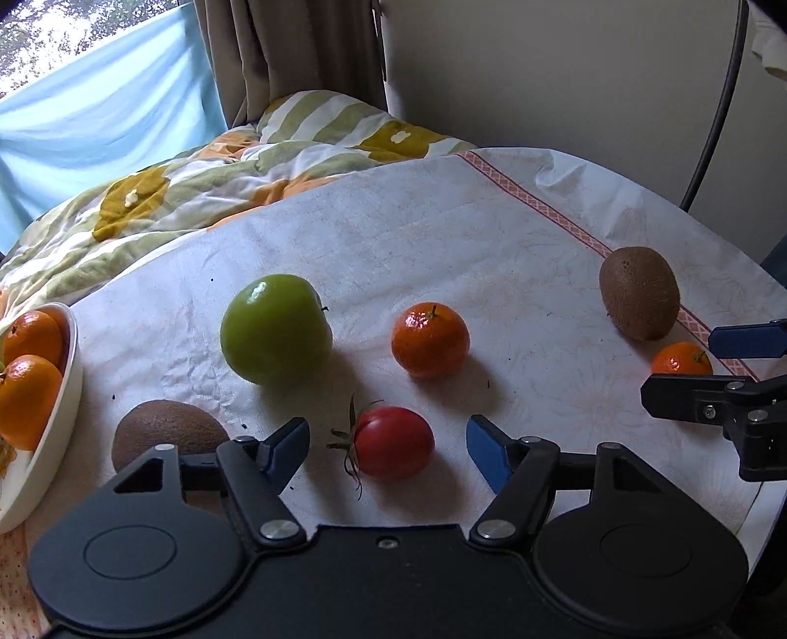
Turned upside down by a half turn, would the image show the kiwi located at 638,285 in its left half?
Yes.

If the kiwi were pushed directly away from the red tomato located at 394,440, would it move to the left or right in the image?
Right.

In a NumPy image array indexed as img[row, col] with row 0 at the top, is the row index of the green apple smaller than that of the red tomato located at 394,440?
Yes.

